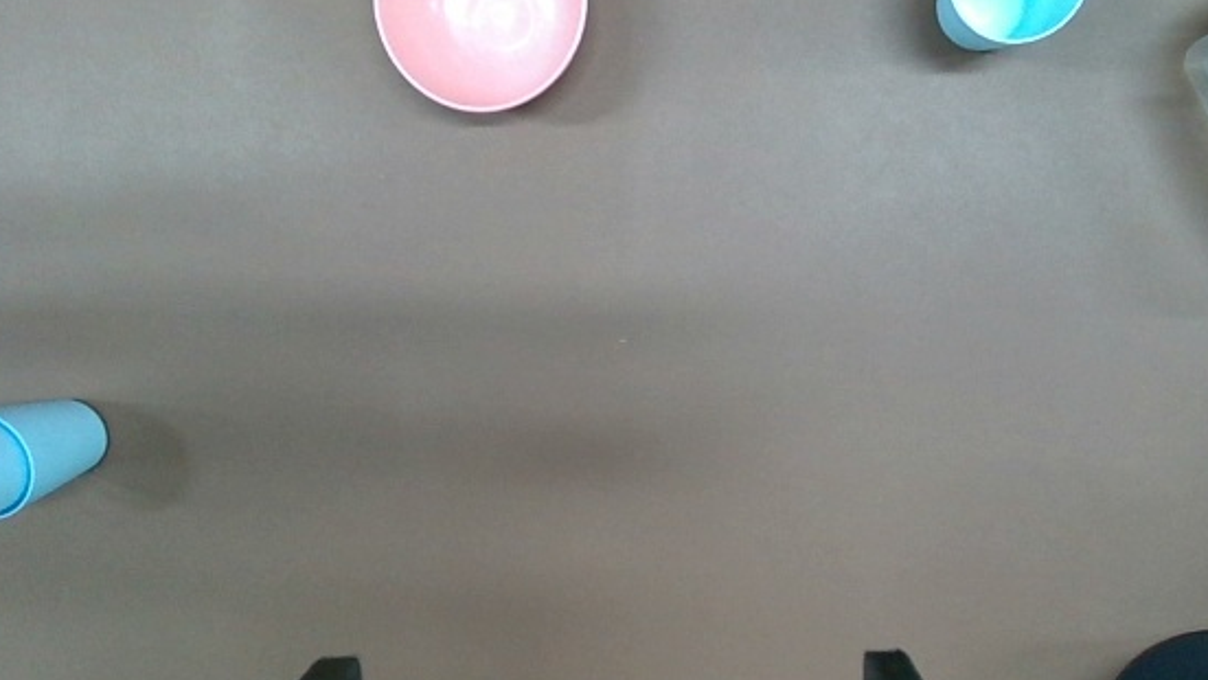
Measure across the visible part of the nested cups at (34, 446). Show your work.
Real span ~ 6.6 cm
Opposite edges: (31, 405), (40, 499)
Apparent span = sqrt((40 - 31)**2 + (499 - 405)**2) = 94 px
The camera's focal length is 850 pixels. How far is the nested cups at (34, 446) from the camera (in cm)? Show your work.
Distance = focal length * real span / apparent span = 850 * 6.6 / 94 = 59.7 cm
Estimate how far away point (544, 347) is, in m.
0.599
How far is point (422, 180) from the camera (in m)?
0.587
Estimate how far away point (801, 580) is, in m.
0.609
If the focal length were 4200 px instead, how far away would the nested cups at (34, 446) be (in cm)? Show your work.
Distance = focal length * real span / apparent span = 4200 * 6.6 / 94 = 294.9 cm
